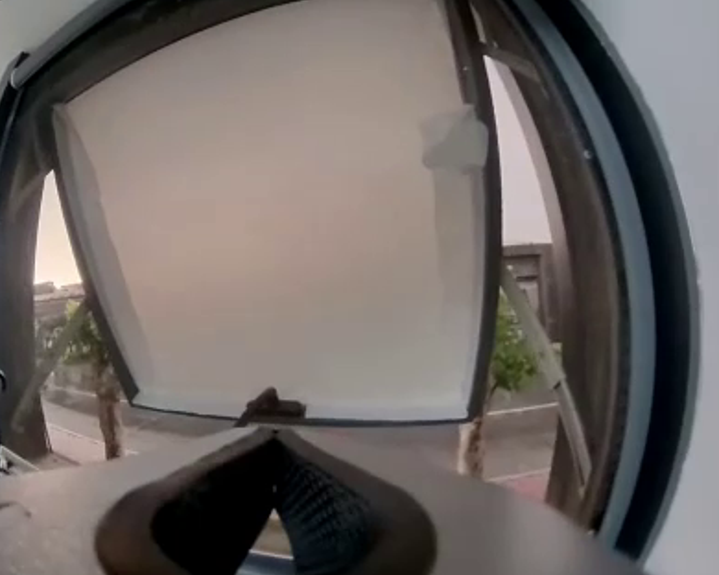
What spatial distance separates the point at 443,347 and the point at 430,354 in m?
0.03

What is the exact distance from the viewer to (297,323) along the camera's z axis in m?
0.50

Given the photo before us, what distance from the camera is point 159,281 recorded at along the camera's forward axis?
1.506 ft

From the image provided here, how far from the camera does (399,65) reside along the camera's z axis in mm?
376

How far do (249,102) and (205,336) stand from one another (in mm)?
451

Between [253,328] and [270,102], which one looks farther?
[253,328]

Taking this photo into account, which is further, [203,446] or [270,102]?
[270,102]

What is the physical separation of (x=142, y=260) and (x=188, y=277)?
0.373 ft

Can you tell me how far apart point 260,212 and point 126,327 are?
16.97 inches

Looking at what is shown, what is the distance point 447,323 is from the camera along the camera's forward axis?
49.5 cm

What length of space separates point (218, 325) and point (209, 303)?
4.9 centimetres

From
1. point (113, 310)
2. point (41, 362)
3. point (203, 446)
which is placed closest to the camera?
point (203, 446)

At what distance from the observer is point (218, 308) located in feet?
1.58

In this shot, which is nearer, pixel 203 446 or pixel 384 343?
pixel 203 446

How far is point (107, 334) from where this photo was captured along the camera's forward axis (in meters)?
0.47

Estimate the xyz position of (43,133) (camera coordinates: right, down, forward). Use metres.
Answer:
(-0.610, -0.334, 0.283)

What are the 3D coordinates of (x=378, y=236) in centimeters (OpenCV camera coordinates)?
(3.2, -8.1, 45.2)

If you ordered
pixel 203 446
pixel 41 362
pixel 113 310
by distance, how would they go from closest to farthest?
pixel 203 446 → pixel 41 362 → pixel 113 310

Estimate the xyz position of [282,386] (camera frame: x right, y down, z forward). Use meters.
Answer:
(-0.150, 0.205, 0.538)

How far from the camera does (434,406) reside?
21.07 inches

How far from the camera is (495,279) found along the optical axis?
17.44 inches

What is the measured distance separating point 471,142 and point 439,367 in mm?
377

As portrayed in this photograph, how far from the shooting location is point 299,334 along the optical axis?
50.3cm
